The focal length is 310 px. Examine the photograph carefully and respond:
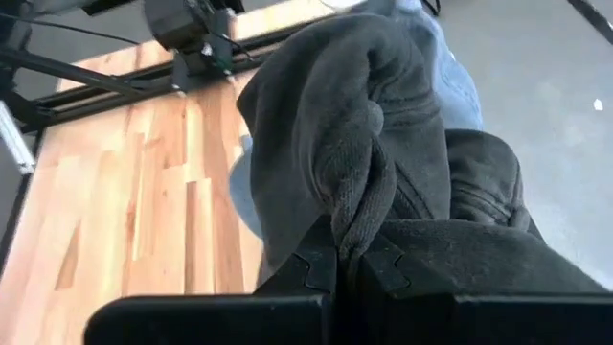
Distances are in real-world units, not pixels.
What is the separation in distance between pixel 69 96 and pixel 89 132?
0.115 m

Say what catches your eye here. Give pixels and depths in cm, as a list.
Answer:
- dark hat [352, 224]: 8.8 cm

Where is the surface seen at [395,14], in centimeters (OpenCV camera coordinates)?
(5.7, -10.8, 21.1)

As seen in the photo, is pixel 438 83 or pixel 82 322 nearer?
pixel 438 83

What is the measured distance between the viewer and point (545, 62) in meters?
1.518

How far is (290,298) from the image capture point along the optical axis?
35 millimetres

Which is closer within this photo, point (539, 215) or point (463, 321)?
point (463, 321)

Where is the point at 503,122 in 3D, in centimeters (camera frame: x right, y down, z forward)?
(87.2, -23.2, 140.5)

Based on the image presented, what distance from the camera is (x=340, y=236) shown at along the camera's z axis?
8.5cm

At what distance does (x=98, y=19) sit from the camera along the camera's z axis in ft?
2.696

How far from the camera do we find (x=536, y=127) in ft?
4.468

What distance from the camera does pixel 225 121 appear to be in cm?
56.8

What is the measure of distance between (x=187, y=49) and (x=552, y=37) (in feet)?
6.055

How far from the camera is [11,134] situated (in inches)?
22.95

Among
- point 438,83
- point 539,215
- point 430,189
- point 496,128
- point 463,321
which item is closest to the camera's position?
point 463,321

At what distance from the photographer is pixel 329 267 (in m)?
0.067

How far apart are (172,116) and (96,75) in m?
0.157

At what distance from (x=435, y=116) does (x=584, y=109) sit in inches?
66.89
